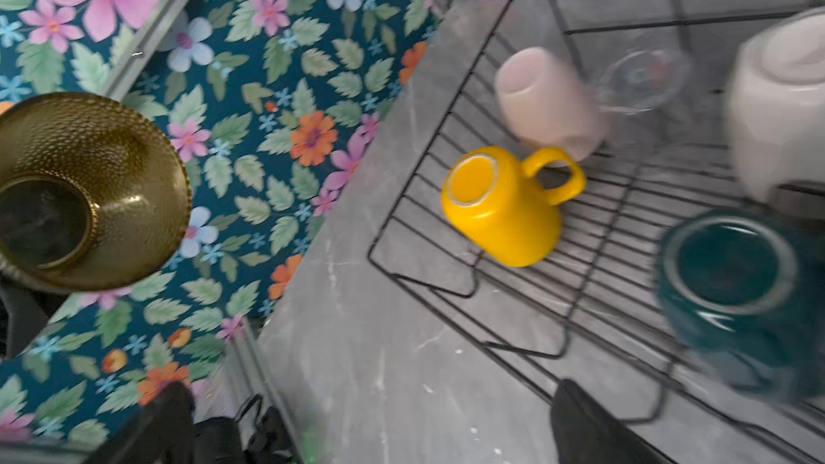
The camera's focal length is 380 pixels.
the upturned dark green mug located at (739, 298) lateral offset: 7.0 inches to the right
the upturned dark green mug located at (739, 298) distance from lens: 7.2 inches
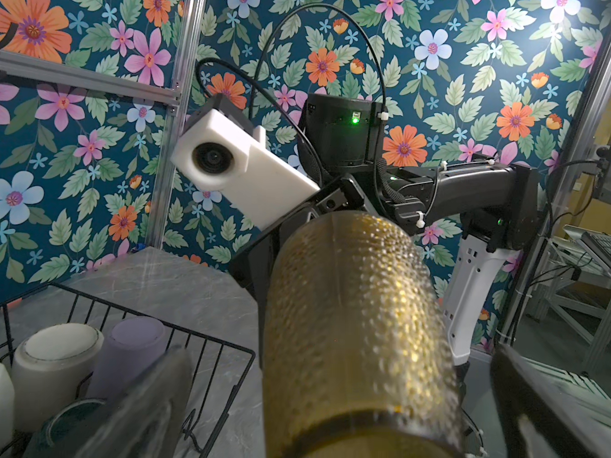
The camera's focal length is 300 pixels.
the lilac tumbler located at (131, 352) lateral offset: 9.6 inches to the left
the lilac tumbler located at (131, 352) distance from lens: 13.7 inches
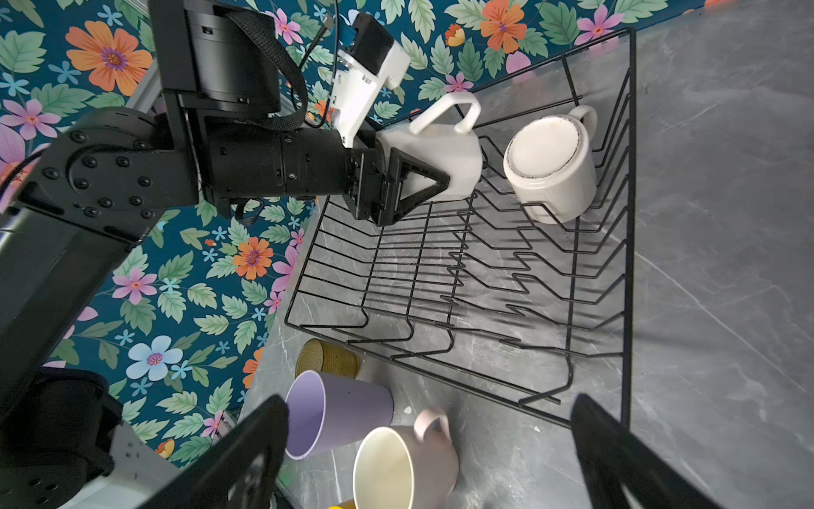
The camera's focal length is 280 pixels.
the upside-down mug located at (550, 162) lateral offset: 4.8 inches to the right
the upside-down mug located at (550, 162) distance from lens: 10.8 inches
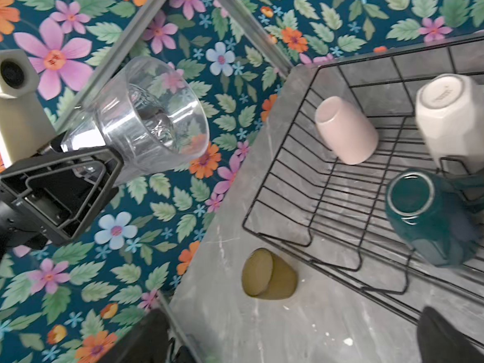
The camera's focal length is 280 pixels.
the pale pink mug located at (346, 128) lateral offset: 3.8 inches to the right
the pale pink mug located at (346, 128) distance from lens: 17.7 inches
